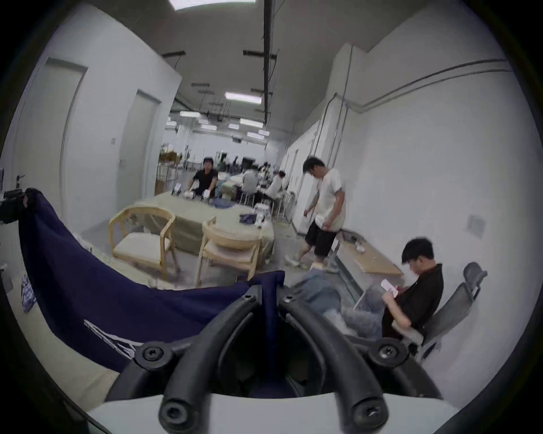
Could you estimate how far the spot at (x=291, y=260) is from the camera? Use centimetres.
258.1 cm
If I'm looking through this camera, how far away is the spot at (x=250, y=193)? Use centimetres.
461.8 cm
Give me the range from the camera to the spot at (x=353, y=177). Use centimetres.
284.4 cm
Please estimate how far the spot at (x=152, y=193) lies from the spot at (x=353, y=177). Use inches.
177.8 in
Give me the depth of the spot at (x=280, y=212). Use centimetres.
518.4 cm
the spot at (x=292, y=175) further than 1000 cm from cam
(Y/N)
N
